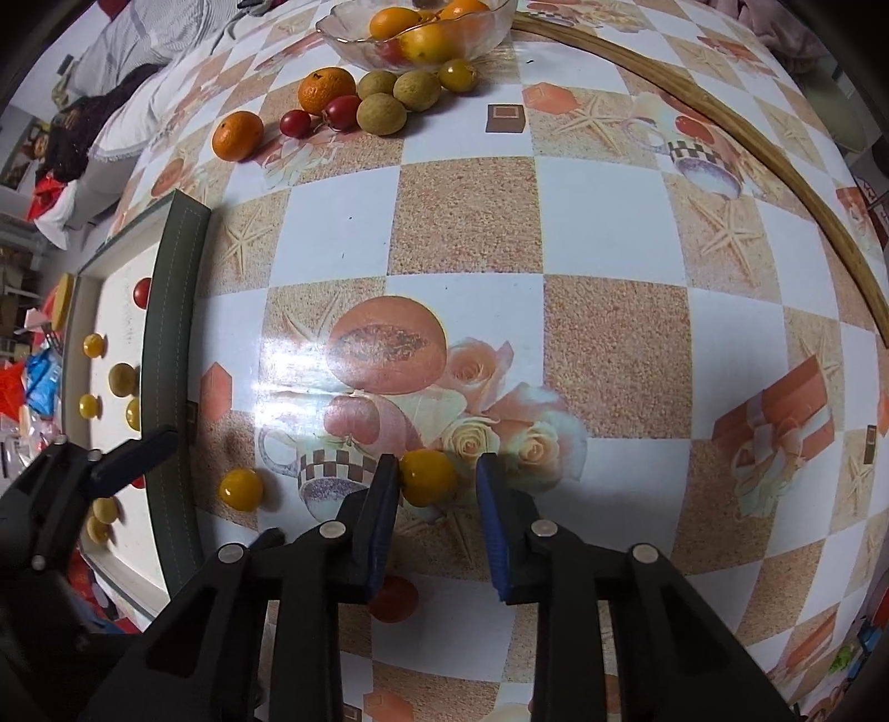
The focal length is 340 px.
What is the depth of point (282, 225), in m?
0.159
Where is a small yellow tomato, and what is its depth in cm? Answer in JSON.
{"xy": [428, 476], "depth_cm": 11.7}
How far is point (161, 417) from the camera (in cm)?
14.4
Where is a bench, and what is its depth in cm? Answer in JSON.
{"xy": [605, 221], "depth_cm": 12.3}
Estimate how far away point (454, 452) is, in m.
0.130
